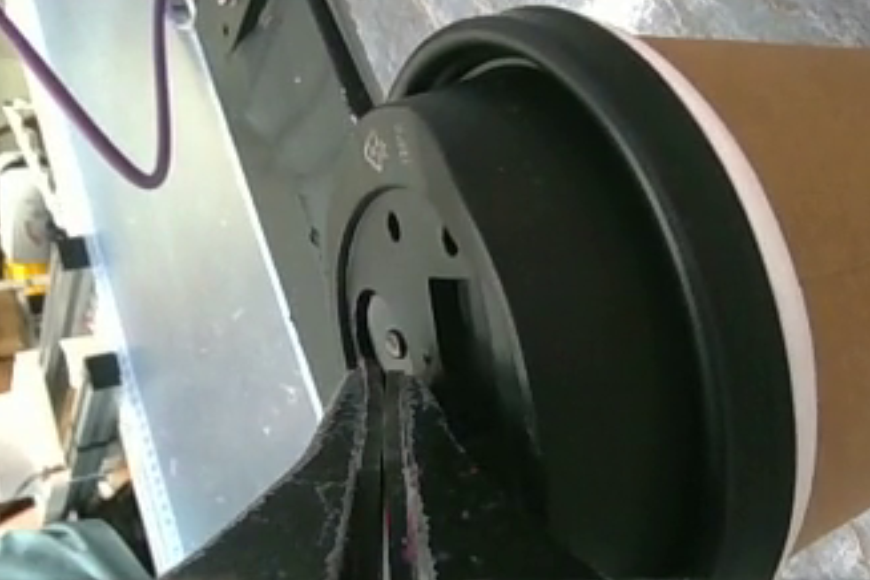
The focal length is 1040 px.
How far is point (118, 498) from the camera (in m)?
1.08
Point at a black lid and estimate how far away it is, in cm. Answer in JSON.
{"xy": [546, 254], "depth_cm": 11.1}
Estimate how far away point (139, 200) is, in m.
0.70
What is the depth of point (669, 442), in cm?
10.9
